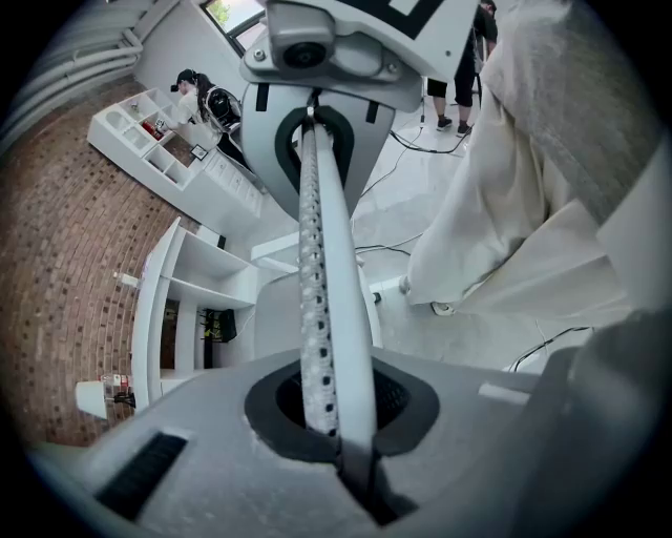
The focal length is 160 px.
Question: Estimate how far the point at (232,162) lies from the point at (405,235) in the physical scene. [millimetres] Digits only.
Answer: 1824

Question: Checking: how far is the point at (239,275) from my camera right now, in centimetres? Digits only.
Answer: 123.4

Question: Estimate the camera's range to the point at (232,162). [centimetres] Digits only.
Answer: 132.9

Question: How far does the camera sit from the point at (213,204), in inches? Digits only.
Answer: 51.0

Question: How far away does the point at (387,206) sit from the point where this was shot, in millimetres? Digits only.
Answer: 1058

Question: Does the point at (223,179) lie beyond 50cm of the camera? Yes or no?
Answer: yes

